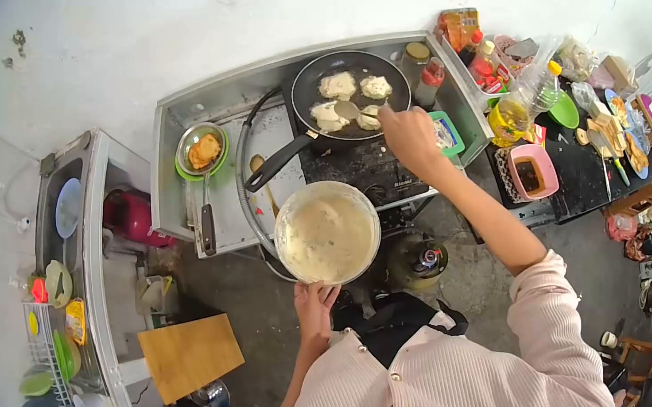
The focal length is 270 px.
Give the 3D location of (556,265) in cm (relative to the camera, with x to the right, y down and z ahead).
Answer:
(29.3, 7.8, 24.8)

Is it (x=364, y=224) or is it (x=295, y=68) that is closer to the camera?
(x=364, y=224)

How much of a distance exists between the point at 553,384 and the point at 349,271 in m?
0.398

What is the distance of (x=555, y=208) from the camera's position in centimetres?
56.7

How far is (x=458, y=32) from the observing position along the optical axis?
0.612 m

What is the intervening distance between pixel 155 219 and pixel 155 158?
0.541ft

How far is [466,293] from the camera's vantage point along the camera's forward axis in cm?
123.7

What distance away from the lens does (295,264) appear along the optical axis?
1.658 feet

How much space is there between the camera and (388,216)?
1202mm

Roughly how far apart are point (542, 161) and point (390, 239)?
756 mm

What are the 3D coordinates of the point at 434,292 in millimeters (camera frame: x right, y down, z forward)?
(552, 454, 1260)

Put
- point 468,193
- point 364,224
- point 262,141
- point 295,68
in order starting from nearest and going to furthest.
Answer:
point 468,193 < point 364,224 < point 295,68 < point 262,141

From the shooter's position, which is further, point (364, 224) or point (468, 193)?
point (364, 224)

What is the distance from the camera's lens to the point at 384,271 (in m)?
1.227

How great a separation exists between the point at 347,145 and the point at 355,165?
0.164 ft

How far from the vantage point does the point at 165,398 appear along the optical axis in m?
0.638

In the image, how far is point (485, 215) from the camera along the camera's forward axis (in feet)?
0.999

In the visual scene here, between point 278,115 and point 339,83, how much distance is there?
0.822ft

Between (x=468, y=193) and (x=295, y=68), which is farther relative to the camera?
(x=295, y=68)

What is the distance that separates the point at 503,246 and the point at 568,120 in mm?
690

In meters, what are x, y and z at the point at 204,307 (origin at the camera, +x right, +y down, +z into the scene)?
(-0.668, 0.562, 1.301)

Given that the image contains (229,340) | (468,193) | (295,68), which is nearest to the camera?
(468,193)

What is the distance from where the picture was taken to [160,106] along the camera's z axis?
621 mm
